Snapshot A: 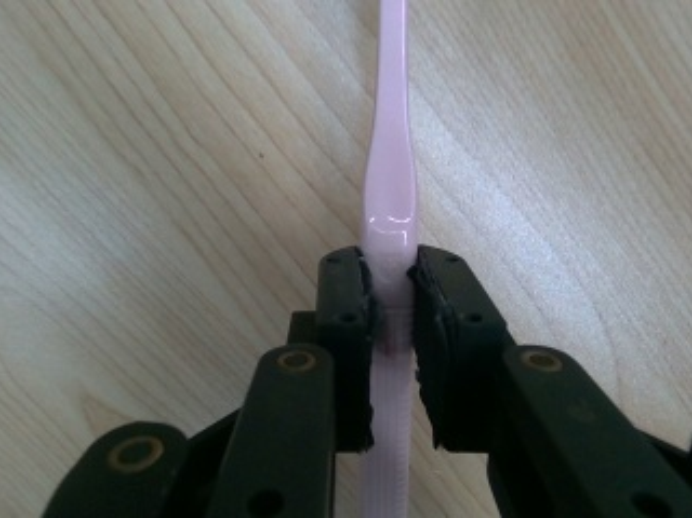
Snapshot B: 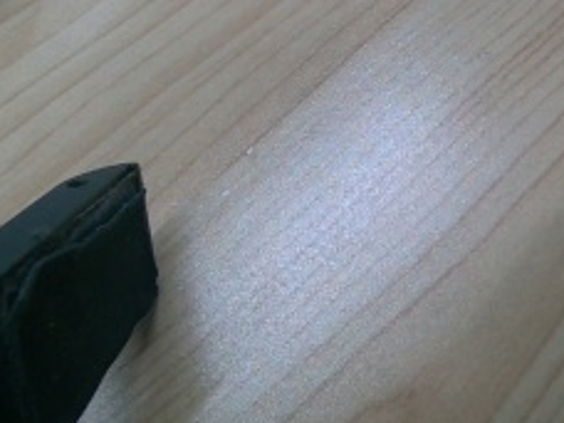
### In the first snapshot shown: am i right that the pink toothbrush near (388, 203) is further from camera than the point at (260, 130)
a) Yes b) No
b

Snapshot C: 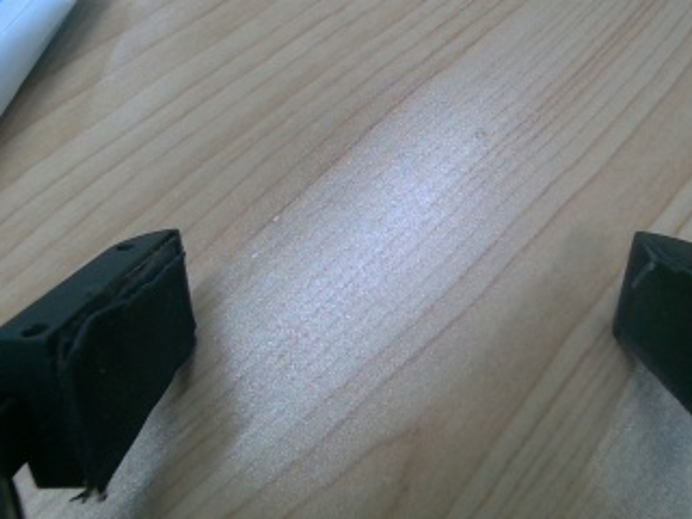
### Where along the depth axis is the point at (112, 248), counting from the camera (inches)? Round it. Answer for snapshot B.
3 inches

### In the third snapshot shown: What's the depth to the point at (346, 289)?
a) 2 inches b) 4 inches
b

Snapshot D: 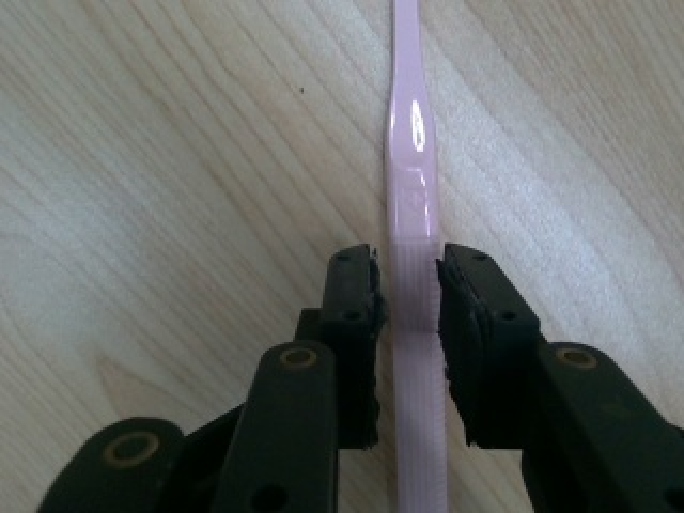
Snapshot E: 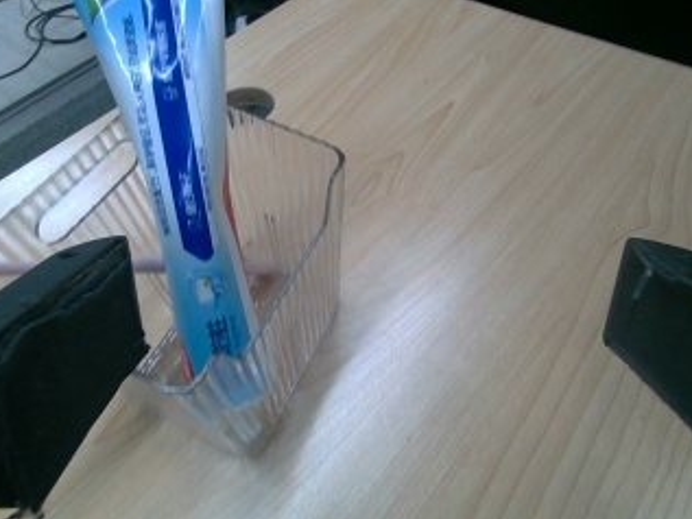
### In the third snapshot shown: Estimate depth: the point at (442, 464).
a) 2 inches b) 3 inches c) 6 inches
b

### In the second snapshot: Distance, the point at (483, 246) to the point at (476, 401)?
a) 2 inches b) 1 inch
b

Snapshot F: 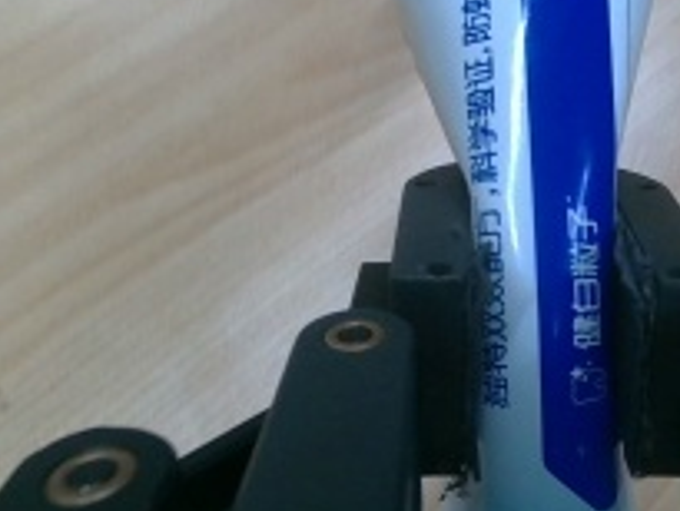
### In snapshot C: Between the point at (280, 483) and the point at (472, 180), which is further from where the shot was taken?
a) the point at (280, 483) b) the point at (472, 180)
b

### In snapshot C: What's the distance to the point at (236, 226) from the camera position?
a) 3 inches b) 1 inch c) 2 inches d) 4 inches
d

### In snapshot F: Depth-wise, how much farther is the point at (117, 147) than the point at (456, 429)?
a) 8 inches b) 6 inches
b

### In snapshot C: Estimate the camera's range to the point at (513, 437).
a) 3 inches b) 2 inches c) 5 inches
a

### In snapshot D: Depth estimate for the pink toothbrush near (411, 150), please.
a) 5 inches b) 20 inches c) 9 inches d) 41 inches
a

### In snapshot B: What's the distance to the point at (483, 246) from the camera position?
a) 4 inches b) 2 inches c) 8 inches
a

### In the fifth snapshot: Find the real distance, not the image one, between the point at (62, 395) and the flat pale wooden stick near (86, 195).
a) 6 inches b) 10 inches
a

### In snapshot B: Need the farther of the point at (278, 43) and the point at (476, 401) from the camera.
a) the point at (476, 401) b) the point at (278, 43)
b

